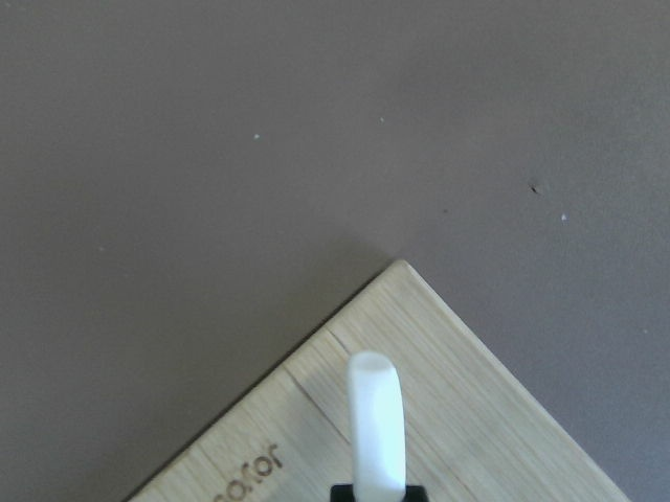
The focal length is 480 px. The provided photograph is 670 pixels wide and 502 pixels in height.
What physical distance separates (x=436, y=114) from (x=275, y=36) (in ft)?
0.273

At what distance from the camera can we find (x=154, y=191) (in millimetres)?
220

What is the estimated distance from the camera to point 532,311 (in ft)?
0.661

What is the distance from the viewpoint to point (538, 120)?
212 mm

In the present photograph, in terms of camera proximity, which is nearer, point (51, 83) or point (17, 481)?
point (17, 481)

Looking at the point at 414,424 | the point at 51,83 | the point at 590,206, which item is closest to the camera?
the point at 414,424

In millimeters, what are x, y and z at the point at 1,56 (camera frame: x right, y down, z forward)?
(-163, -94, 234)

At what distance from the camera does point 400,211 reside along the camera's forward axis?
21.1 centimetres

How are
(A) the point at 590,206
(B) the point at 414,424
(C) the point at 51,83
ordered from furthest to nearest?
(C) the point at 51,83 → (A) the point at 590,206 → (B) the point at 414,424

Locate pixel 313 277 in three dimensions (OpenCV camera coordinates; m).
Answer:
(-0.010, 0.012, 0.210)

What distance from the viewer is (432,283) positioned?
20.6 centimetres

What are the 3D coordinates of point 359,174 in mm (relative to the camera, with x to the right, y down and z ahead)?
(10, -33, 214)

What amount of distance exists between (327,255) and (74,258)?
0.115 metres

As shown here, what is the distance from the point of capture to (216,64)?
226mm

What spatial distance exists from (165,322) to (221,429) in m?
0.054

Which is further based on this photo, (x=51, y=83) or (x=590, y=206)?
(x=51, y=83)

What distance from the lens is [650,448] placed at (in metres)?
0.192

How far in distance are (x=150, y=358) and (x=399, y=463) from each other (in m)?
0.124

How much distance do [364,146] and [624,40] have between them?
0.124 meters

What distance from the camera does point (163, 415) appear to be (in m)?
0.207

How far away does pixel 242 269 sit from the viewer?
21.3cm

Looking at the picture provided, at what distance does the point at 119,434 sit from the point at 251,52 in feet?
0.591

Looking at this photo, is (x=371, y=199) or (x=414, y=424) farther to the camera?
(x=371, y=199)
